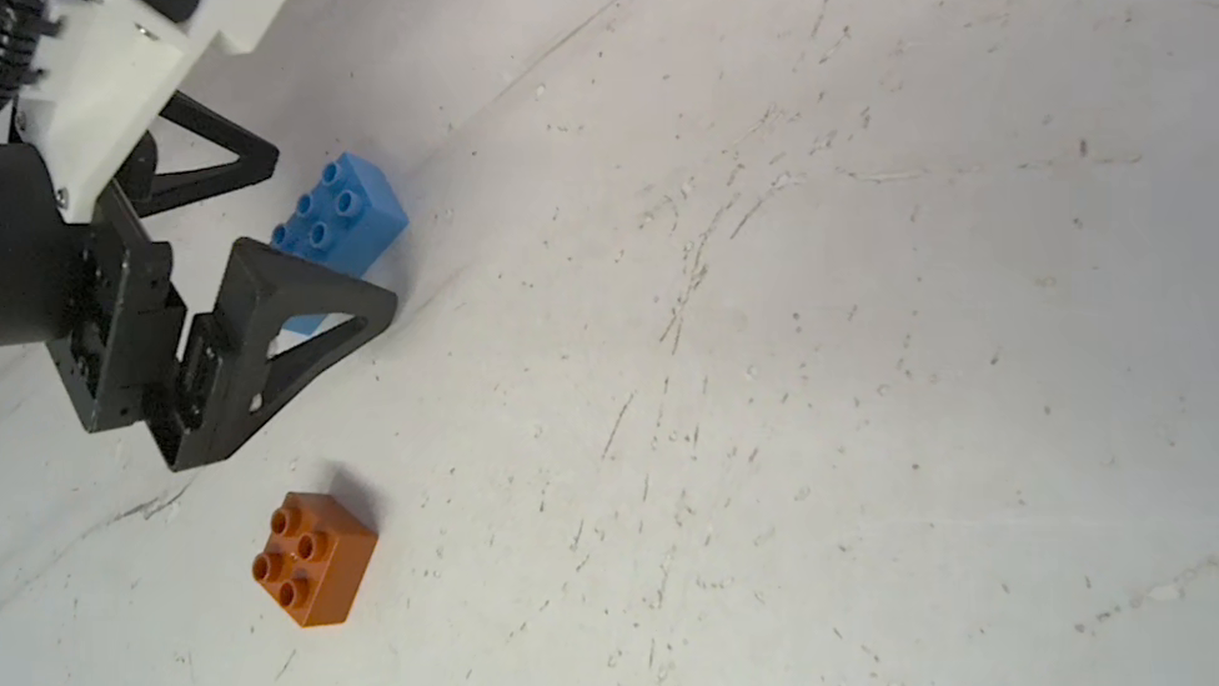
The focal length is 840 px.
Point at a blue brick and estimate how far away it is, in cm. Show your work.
Pixel: (344, 205)
Edge pixels: (307, 192), (381, 254)
Apparent size = sqrt((381 - 307)^2 + (254 - 192)^2) = 97 px
True size ≈ 3.7 cm
Depth = focal length * true size / apparent size = 840 * 3.7 / 97 = 32.0 cm
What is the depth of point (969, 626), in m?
0.193
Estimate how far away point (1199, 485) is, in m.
0.177
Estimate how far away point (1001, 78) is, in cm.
21.7
